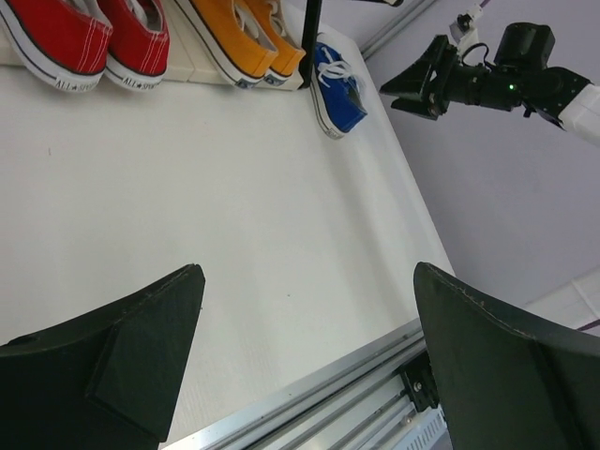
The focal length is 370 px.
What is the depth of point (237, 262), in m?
0.424
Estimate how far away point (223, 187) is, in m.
0.453
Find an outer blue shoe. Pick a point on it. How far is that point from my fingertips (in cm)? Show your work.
Where the fingertips would meet: at (307, 272), depth: about 14.9 cm
Outer blue shoe: at (334, 86), depth: about 66.6 cm
Forward = object depth - fingertip depth = 66.6 - 14.9 = 51.7 cm
Right of the fingertips: about 5.3 cm
Down from the fingertips: about -27.2 cm
Total distance = sqrt(forward^2 + right^2 + down^2) = sqrt(51.7^2 + 5.3^2 + (-27.2)^2) = 58.7 cm
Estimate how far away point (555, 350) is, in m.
0.063
